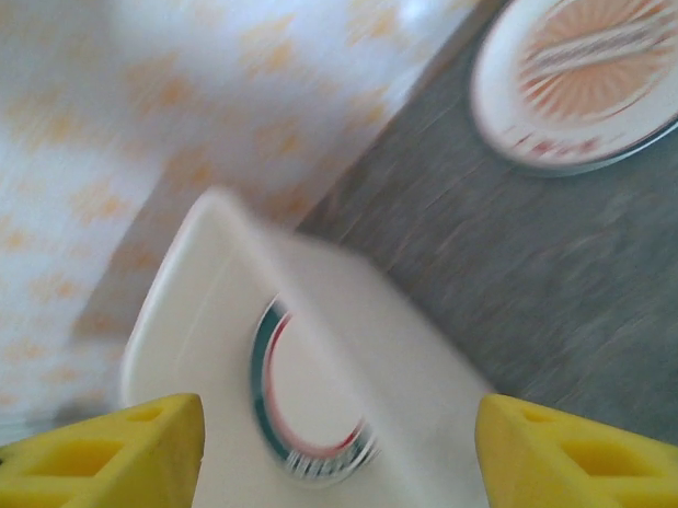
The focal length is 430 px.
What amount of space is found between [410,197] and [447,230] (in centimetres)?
5.6

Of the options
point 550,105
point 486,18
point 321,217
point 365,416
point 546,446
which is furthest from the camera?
point 321,217

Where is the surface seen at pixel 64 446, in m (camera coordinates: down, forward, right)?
(0.032, 0.070, -0.045)

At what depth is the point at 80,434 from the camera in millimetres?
72

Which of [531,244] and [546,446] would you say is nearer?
[546,446]

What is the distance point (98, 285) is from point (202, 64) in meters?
0.30

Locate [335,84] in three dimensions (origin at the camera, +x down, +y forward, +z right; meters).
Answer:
(-0.159, 0.402, -0.003)

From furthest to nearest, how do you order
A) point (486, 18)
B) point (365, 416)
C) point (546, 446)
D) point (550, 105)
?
point (486, 18), point (550, 105), point (365, 416), point (546, 446)

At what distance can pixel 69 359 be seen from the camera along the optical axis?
604 millimetres

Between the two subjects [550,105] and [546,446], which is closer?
[546,446]

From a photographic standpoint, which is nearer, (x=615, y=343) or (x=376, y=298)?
(x=615, y=343)

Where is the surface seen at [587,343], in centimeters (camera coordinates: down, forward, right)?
(6.2, 29.4, 17.2)

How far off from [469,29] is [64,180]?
396 millimetres

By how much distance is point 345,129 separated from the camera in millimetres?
448

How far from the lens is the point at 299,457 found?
0.42 m

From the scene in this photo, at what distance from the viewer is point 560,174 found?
1.065 ft

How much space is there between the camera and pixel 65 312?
0.52m

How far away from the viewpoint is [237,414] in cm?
43.6

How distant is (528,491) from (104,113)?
38.6 centimetres

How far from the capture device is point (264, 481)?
0.39 metres

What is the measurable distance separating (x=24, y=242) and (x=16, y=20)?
224mm

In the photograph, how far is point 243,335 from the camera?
0.46 m
